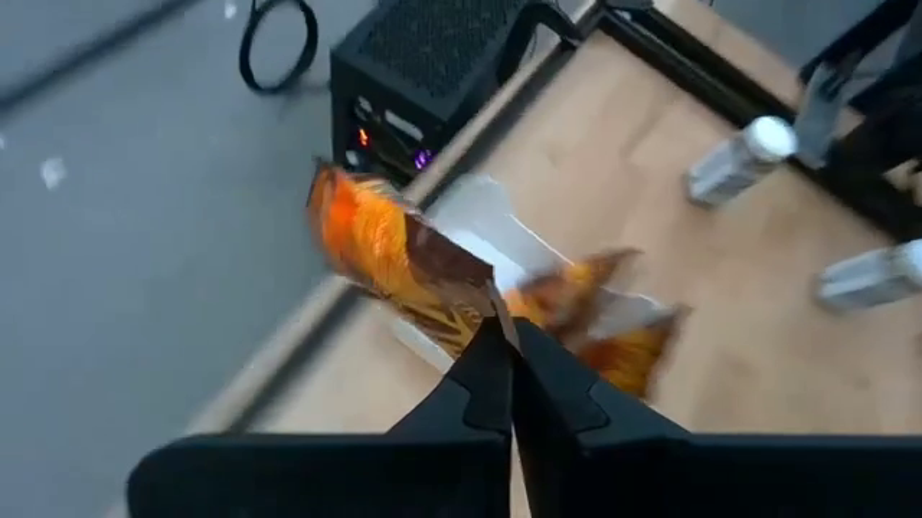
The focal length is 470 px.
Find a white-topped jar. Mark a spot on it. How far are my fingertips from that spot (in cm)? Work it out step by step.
Where the fingertips would meet: pixel (508, 345), depth ≈ 11.0 cm
White-topped jar: pixel (751, 153), depth ≈ 44.4 cm
Ahead = object depth − fingertip depth = 44.4 − 11.0 = 33.4 cm
Right of the fingertips ≈ 26.5 cm
Down from the fingertips ≈ -12.5 cm
Straight-line distance = √(ahead² + right² + down²) = √(33.4² + 26.5² + (-12.5)²) = 44.4 cm
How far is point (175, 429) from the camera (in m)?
1.03
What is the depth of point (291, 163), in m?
1.33
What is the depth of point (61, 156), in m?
1.19
